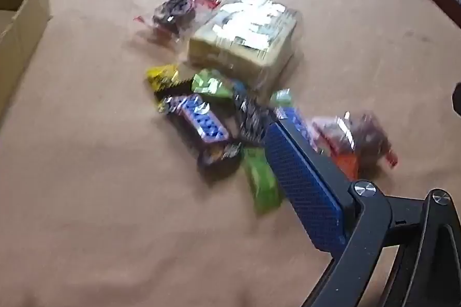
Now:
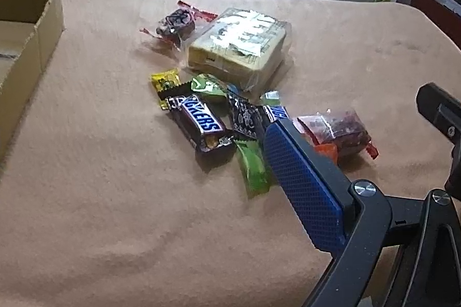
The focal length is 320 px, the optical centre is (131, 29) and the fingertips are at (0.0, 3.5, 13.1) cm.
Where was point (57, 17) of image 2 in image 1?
[41, 5]
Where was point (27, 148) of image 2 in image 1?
[6, 156]
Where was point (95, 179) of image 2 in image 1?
[82, 194]
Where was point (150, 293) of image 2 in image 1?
out of view
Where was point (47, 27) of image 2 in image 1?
[29, 16]
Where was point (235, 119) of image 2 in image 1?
[242, 124]
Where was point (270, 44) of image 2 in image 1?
[281, 36]
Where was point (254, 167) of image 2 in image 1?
[264, 181]
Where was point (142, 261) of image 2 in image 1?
[135, 291]
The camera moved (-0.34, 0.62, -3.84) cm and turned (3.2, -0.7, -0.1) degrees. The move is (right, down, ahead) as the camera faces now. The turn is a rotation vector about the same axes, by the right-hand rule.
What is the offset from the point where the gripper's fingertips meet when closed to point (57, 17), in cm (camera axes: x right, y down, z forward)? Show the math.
In image 1: (41, 5)
Lens distortion: small
Without the rotation = (41, 5) rotated by (-3.2, 0.7, 0.1) degrees = (45, 23)
Shift in x = 45 - 57 = -12 px
Pixels from centre = 45 - 131 = -86 px
Depth = (focal length * move right - pixels from centre * move ahead) / shift = (320 * (-0.34) - (-86) * (-3.84)) / (-12) = (-108.8 - 330.24) / (-12) = -439.04 / (-12) = 36.6 cm
Right of the camera ≈ -8.6 cm
Down from the camera ≈ -1.3 cm
Offset = (right, down, depth) - fingertips = (-8.6, -1.3, 36.6) - (0.0, 3.5, 13.1) = (-8.6, -4.8, 23.5) cm
Between the fingers? no
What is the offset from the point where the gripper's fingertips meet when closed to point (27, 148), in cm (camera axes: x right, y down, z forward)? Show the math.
In image 1: (6, 156)
Lens distortion: too large to triangulate
Depth ≈ 24.8 cm
Right of the camera ≈ -8.8 cm
Down from the camera ≈ 10.1 cm
Offset = (right, down, depth) - fingertips = (-8.8, 10.1, 24.8) - (0.0, 3.5, 13.1) = (-8.8, 6.6, 11.7) cm
Between the fingers? no
